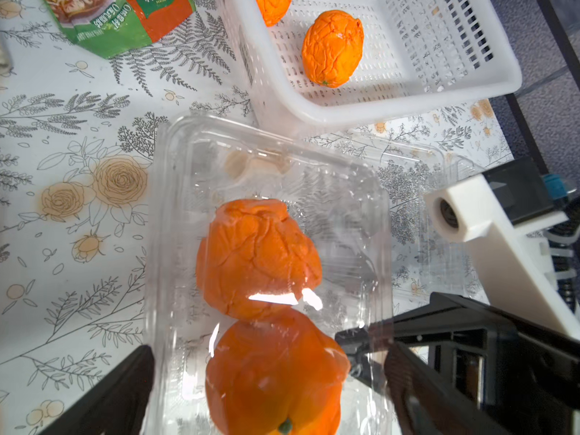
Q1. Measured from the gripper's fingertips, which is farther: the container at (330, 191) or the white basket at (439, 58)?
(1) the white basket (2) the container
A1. 1

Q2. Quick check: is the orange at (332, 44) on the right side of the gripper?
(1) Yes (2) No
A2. 1

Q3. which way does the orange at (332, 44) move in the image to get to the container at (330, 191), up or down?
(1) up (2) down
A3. 2

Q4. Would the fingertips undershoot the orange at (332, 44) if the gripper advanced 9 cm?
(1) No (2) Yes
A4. 2

